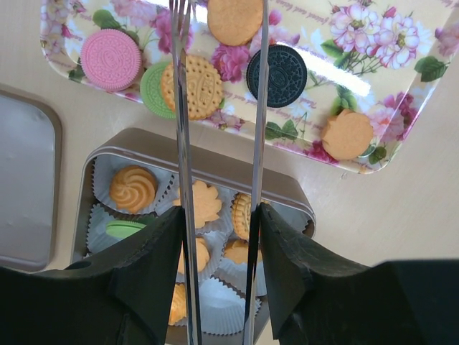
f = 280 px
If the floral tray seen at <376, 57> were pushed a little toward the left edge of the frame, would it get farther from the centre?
No

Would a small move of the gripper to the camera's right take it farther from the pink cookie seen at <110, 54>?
Yes

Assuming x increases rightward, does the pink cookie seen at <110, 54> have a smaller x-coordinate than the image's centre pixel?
Yes

